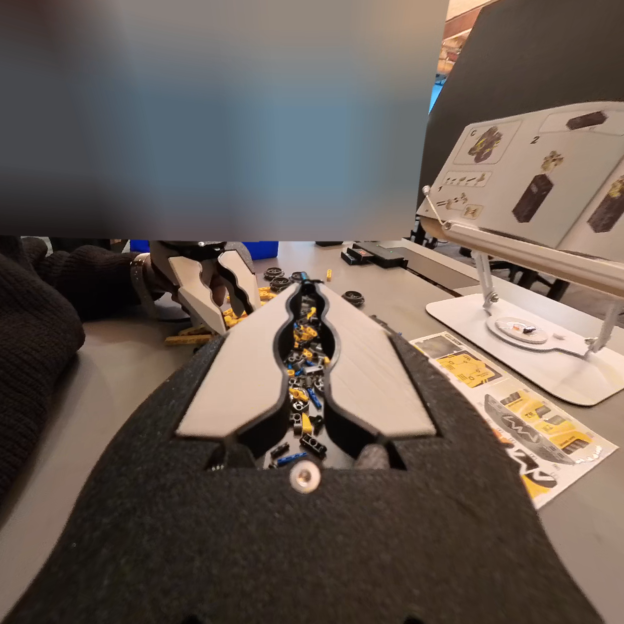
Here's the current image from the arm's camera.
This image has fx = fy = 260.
Question: Estimate how far from the lens the point at (505,363) is. (in cm)
Answer: 32.7

Question: farther from camera: the point at (63,287) or the point at (70,465)?
Answer: point at (63,287)

Question: Length of the straight line joining the point at (437,447) and the point at (97,618) (cm)?
Answer: 6.6

Question: what depth is the point at (437,447) at
(in cm)
Answer: 6.2

Question: Distance of the point at (417,430) from the lens (cm)?
Answer: 6.5

Question: Depth reading at the point at (60,286) (cm)?
Answer: 34.2

